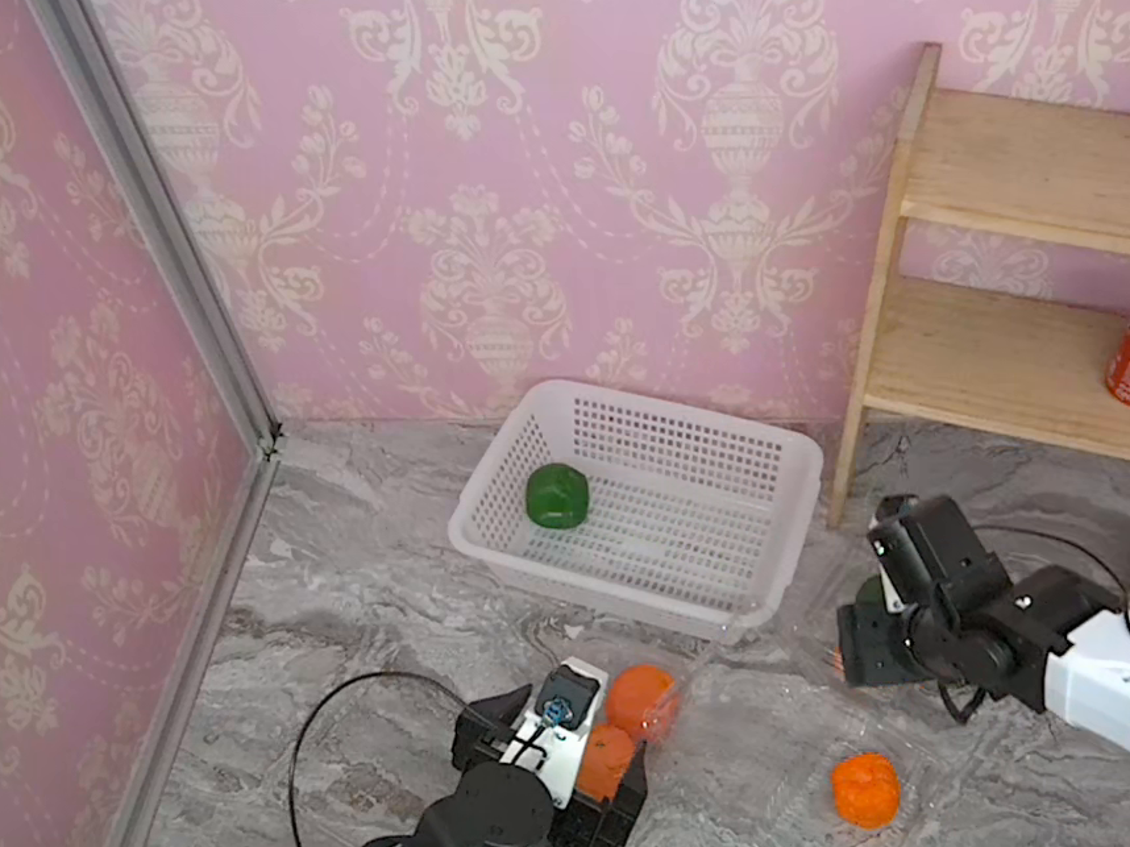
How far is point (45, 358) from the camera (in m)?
0.868
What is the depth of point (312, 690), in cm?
100.0
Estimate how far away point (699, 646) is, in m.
1.028
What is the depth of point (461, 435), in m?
1.224
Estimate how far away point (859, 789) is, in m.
0.884
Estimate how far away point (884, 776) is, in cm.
88.8
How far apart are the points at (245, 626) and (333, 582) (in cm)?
10.0
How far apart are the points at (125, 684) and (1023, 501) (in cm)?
99.6
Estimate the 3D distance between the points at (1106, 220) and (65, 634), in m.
0.958
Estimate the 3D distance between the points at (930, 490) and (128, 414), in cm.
88.1
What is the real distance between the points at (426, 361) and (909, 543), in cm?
72.8
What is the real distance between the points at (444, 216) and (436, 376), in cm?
22.6
